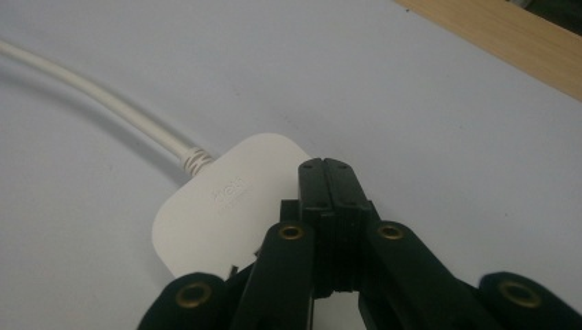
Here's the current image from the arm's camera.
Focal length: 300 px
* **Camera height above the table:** 5 inches
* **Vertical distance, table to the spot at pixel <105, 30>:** 0 inches
